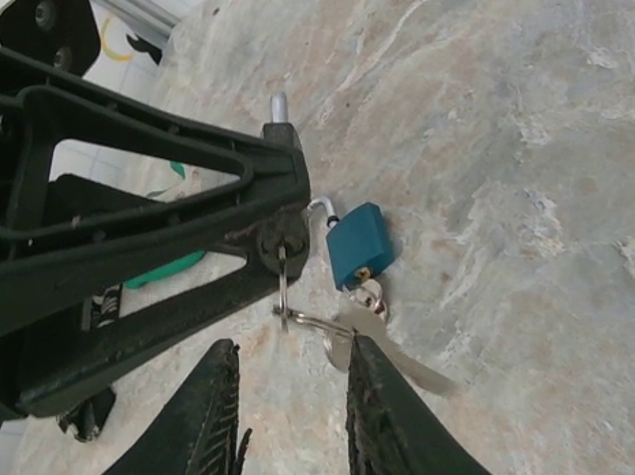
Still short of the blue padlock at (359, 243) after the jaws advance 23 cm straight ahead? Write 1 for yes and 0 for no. 0
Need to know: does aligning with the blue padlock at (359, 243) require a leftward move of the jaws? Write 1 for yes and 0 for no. 0
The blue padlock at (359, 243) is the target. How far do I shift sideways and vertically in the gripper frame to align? right 3.7 cm and down 8.2 cm
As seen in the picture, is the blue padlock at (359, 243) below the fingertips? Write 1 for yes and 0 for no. 0
